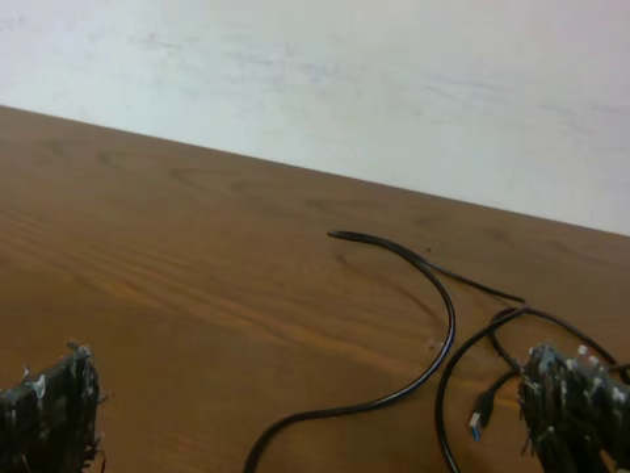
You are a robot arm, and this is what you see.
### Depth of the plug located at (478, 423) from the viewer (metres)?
0.284 metres

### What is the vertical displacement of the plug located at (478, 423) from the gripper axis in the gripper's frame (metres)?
0.162 metres down

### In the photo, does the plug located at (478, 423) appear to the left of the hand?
no

